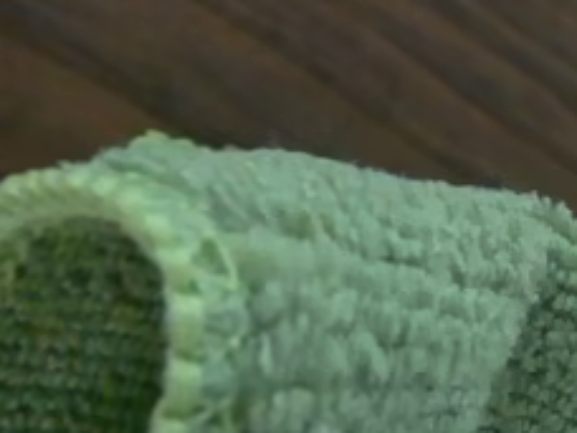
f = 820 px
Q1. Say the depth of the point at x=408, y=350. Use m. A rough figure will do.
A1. 0.07 m.

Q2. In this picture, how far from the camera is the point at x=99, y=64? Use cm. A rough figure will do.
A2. 8 cm.

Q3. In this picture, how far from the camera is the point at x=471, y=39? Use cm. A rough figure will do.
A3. 9 cm.

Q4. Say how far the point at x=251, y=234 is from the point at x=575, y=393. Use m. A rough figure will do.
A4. 0.05 m.

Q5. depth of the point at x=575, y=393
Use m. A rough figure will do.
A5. 0.09 m.

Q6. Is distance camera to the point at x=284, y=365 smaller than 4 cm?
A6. Nope.

